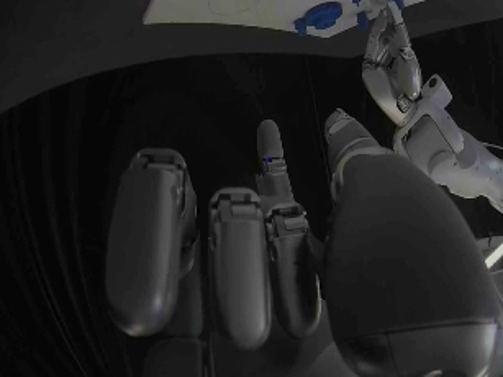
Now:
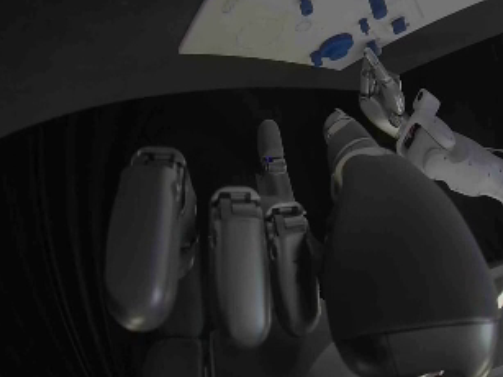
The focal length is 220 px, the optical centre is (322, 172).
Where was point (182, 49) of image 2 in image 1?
[147, 19]
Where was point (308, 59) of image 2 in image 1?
[292, 26]
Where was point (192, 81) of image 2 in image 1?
[162, 50]
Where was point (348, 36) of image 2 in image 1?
[337, 5]
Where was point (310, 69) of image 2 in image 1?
[294, 36]
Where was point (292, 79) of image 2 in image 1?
[273, 45]
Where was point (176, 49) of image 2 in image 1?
[140, 20]
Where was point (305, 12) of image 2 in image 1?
out of view
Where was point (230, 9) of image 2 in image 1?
out of view
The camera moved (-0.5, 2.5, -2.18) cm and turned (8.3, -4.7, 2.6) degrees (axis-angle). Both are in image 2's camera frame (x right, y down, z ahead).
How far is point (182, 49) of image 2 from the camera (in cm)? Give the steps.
Match in image 1: (147, 19)
Lens distortion: too large to triangulate
Depth: about 21.7 cm
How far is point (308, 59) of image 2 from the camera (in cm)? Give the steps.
Match in image 1: (292, 26)
Lens distortion: too large to triangulate
Depth: about 39.6 cm
